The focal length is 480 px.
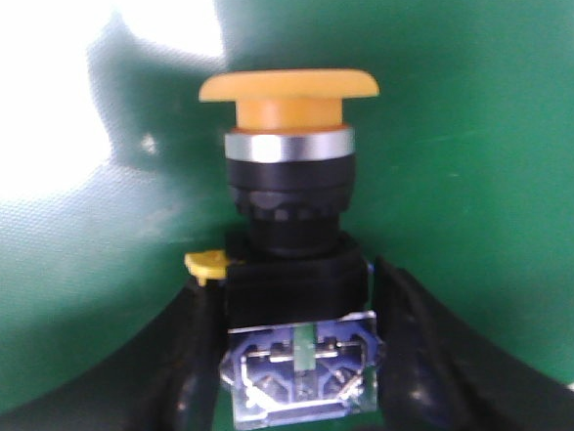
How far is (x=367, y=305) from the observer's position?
122mm

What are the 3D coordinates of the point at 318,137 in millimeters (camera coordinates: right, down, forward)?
(6, -16, 95)

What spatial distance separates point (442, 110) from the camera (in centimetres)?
12.2

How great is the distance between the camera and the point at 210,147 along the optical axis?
11.9 cm

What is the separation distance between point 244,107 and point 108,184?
0.04m

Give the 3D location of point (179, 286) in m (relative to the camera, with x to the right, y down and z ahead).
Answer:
(-0.028, 0.018, 0.127)

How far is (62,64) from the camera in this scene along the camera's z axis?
11.0 centimetres

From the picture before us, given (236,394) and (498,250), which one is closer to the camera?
(236,394)

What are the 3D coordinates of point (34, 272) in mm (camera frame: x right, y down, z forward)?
(-62, 14, 121)

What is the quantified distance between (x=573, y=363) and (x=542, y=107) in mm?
76

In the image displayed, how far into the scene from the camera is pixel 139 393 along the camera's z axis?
0.07 m

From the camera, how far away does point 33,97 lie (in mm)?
111

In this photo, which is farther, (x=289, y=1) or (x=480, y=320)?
(x=480, y=320)

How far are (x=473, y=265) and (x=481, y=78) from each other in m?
0.05

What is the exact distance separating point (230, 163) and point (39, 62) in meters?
0.05

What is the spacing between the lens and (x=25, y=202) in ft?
0.38

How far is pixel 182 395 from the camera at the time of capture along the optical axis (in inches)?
3.10

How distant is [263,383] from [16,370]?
0.07 metres

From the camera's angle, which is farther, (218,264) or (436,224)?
(436,224)

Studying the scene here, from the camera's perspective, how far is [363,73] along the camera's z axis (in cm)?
9.6

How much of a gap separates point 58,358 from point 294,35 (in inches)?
3.95
